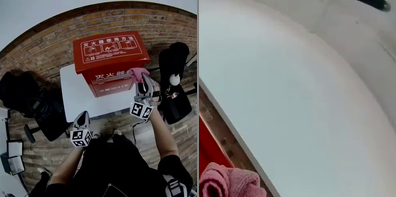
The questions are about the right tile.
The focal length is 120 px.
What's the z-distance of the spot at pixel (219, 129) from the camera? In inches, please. 22.1 inches
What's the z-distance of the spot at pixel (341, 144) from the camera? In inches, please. 31.0 inches
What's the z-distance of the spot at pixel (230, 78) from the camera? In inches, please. 25.8 inches
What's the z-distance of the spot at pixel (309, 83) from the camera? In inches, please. 38.6 inches
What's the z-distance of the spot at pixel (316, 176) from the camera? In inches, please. 22.1 inches
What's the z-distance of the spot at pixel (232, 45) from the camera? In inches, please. 34.9 inches
